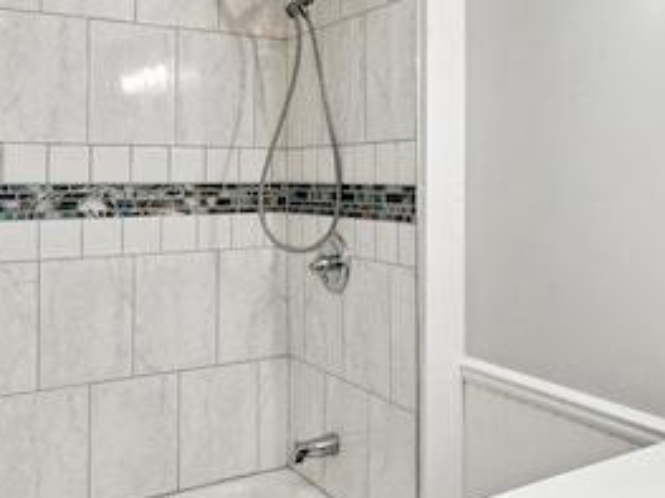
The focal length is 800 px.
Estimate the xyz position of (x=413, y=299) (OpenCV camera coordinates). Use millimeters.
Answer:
(219, 135, 2125)

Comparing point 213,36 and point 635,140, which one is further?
point 213,36

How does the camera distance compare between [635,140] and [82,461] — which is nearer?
[635,140]

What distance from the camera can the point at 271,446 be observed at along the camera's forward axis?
109 inches

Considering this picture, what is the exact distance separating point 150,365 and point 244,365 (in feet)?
1.04

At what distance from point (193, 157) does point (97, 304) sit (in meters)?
0.55

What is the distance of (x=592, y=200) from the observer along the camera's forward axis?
1731mm

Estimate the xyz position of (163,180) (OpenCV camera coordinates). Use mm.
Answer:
(-524, -213, 2558)

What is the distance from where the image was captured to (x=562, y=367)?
1829 mm

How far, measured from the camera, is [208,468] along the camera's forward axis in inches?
105

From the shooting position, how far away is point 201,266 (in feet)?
8.63

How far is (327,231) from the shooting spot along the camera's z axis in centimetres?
249

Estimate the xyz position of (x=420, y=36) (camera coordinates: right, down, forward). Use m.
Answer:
(0.23, -0.55, 2.07)

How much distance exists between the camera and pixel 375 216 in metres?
2.28

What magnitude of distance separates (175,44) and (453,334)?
1260mm

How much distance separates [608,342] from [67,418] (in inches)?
62.7

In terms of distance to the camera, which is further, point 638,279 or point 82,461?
point 82,461

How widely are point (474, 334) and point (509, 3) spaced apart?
848mm

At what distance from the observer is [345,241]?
7.97 feet

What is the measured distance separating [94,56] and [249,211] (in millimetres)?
673

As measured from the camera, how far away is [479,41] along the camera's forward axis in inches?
81.2
